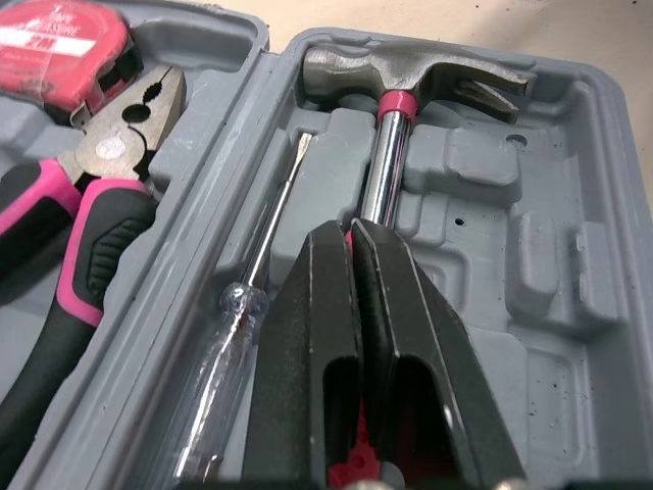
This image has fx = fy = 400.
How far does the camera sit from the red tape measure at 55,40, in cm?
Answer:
14.5 cm
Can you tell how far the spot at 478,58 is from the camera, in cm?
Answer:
13.8 cm
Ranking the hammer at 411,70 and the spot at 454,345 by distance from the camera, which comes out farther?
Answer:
the hammer at 411,70
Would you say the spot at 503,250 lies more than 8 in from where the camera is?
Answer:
no
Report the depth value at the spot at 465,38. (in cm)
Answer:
20.6 cm
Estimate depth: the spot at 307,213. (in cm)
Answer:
11.1 cm
